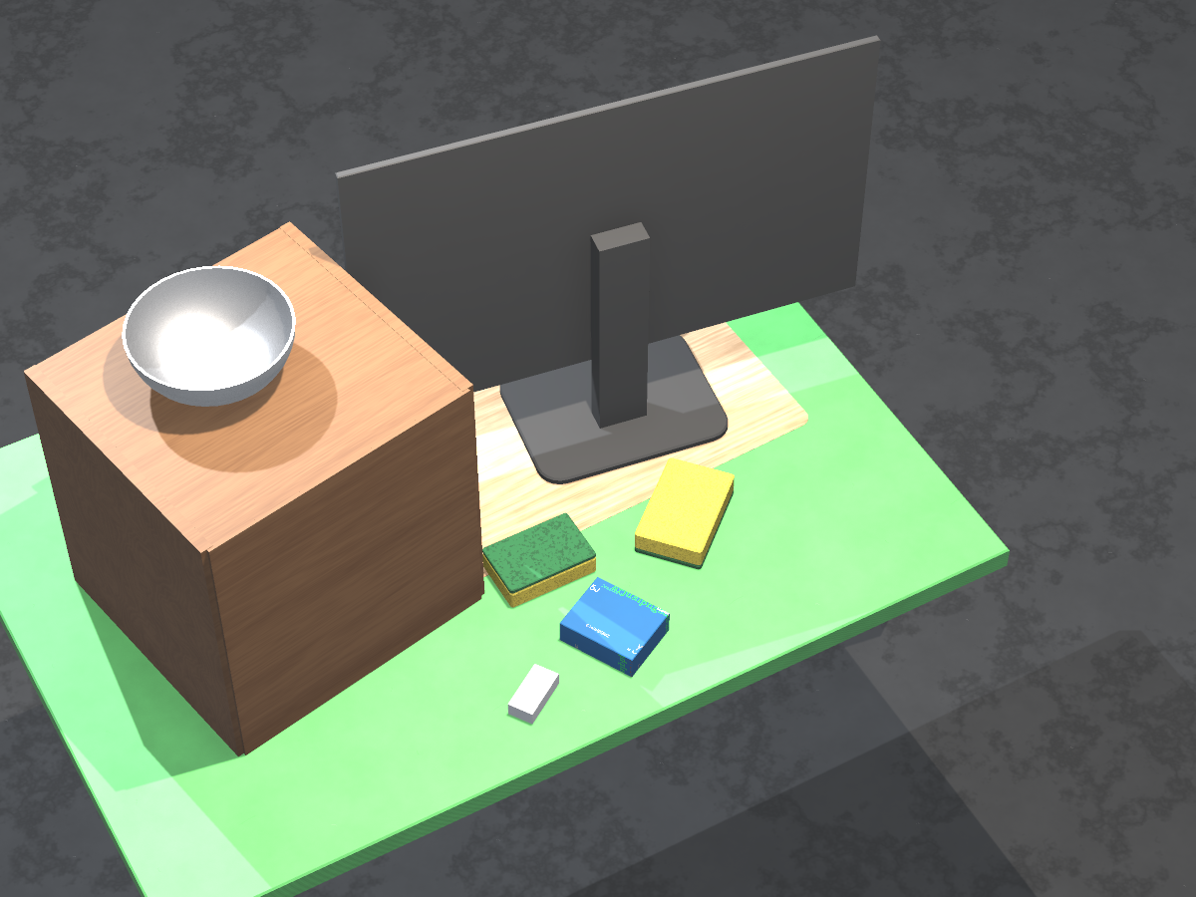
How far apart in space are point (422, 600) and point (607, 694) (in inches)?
8.22

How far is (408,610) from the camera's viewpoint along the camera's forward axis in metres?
2.628

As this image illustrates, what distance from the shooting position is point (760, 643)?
8.775ft

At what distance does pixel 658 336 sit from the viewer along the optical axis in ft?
9.250

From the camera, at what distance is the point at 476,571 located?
2.674 meters

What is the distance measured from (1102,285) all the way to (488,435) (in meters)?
1.720

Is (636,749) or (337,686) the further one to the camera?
(636,749)

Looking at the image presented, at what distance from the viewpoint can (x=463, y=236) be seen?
102.47 inches

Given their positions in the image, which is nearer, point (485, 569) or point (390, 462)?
point (390, 462)

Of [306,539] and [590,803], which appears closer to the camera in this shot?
[306,539]

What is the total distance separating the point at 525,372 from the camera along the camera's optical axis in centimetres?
278.3

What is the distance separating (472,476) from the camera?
8.410ft

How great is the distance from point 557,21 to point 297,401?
7.804ft

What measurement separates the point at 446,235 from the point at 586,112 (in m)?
0.188

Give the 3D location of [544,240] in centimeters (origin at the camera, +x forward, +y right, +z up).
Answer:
(264.9, -5.4, 21.0)

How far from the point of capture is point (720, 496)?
2.762m

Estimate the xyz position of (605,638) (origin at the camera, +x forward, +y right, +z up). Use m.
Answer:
(2.642, 0.008, -0.191)
